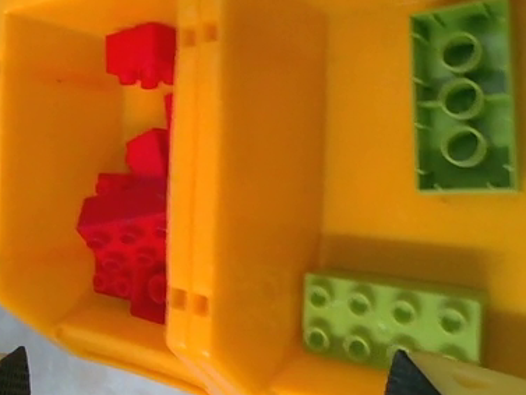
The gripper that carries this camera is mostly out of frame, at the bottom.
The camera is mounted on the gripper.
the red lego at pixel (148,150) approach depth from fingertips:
16.5 cm
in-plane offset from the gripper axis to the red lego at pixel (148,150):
Left: 2.5 cm, down: 2.8 cm
